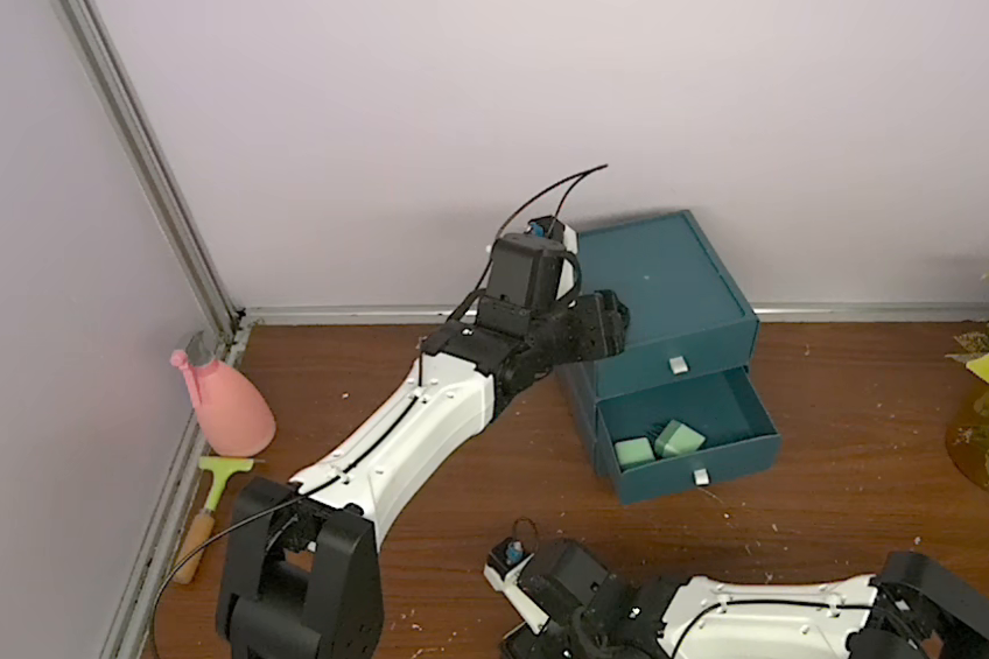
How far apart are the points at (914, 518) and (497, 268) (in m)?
0.617
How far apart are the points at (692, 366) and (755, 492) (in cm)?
21.9
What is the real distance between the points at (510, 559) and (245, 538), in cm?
32.7
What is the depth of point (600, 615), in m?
0.709
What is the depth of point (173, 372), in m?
0.943
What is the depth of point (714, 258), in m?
0.987
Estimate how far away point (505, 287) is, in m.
0.727
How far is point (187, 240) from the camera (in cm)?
113.8
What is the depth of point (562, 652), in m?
0.779
